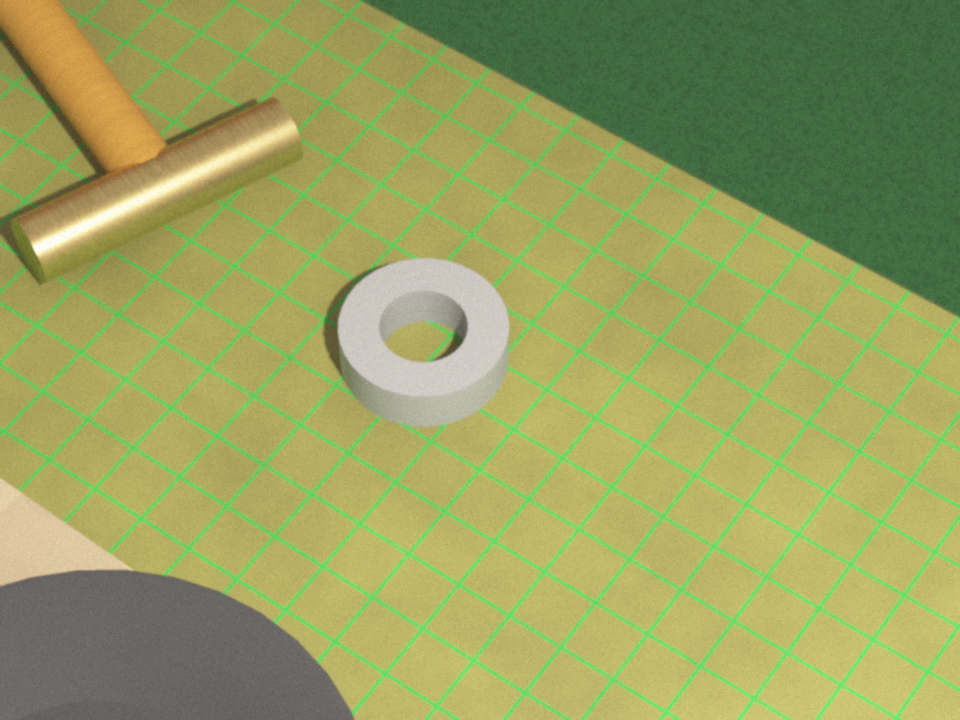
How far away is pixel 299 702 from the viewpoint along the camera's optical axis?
83.1 centimetres

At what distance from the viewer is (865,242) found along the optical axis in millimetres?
1740

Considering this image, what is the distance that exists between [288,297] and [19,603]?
0.541 feet

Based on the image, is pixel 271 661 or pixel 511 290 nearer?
pixel 271 661

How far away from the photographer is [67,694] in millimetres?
845

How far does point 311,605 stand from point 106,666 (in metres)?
0.073

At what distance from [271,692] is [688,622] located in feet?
0.473

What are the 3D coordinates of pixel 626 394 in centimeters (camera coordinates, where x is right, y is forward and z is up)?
(5.3, 92.2, -1.2)

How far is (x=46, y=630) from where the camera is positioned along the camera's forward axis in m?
0.849

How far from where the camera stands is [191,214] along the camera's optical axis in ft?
3.182

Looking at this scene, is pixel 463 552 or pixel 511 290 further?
pixel 511 290

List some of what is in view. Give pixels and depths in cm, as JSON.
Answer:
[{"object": "hammer", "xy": [128, 149], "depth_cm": 95.6}]

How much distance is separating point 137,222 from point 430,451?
143 mm

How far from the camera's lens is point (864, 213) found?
1755 millimetres

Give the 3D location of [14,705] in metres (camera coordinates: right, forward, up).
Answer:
(-0.154, 0.842, -0.114)

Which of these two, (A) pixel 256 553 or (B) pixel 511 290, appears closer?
(A) pixel 256 553

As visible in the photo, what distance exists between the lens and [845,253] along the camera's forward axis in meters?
1.735

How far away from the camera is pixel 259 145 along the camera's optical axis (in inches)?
37.80
